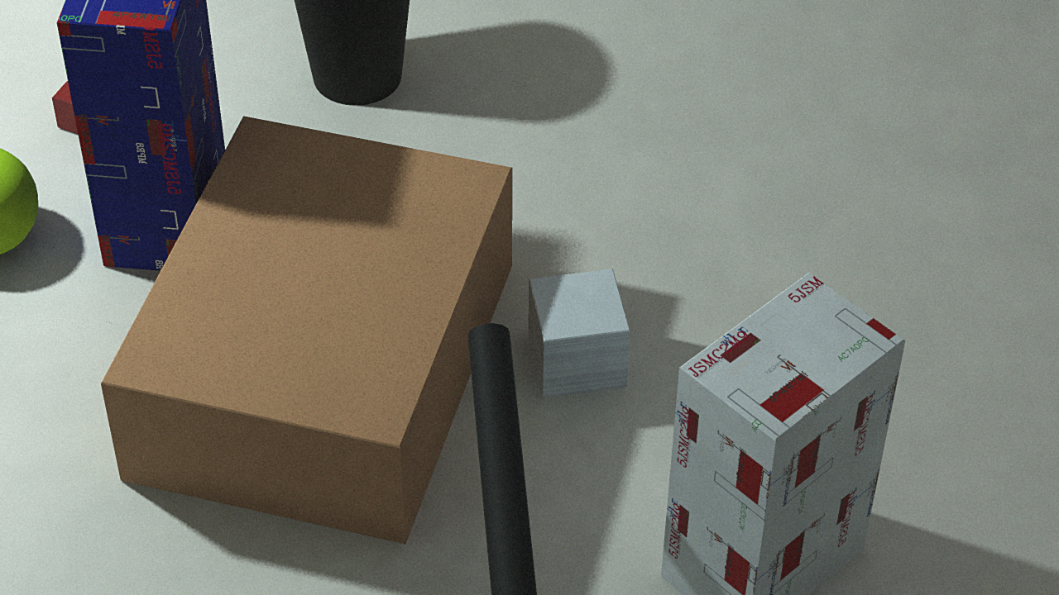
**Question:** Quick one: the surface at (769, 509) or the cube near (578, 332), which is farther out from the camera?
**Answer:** cube near (578, 332)

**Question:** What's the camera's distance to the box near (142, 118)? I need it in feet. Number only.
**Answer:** 4.1

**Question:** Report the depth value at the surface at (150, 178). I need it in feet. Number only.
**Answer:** 4.2

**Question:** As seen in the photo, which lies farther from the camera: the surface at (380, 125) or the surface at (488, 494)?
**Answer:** surface at (380, 125)

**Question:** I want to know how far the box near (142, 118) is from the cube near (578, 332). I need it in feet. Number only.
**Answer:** 0.9

